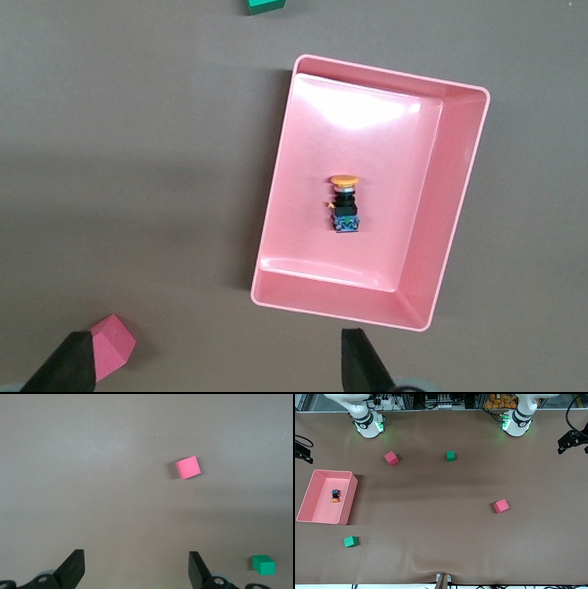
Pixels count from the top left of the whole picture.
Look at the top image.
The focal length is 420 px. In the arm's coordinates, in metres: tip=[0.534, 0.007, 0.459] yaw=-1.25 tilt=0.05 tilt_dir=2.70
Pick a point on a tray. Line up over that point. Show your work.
Tray: pixel (272, 193)
Going straight down, the gripper lands at: (246, 175)
Gap right in the picture ≈ 0.037 m
Gap up in the picture ≈ -0.016 m
Picture right, in the arm's axes = (cos(yaw), sin(yaw)) = (cos(-1.25), sin(-1.25)) = (0.315, -0.949)
Picture up, in the arm's axes = (-sin(yaw), cos(yaw)) = (0.949, 0.315)
Move = gap right * picture right + gap up * picture up = 0.037 * (0.315, -0.949) + (-0.016) * (0.949, 0.315) = (-0.004, -0.040) m
New position = tip + move = (0.534, 0.007) + (-0.004, -0.040) = (0.530, -0.033) m
Distance to move = sqrt((-0.004)^2 + (-0.040)^2) = 0.040 m
Lined up before the move (within 0.02 m)? 0.040 >= 0.02, so no
